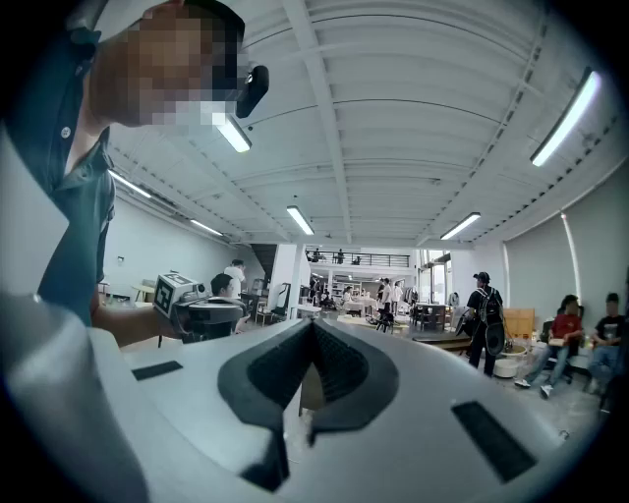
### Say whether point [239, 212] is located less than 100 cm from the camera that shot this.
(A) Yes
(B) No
B

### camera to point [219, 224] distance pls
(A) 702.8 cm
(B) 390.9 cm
B

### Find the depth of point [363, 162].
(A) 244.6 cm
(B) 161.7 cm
B

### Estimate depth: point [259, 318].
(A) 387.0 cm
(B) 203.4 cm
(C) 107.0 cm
A

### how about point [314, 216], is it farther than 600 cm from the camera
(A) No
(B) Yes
A

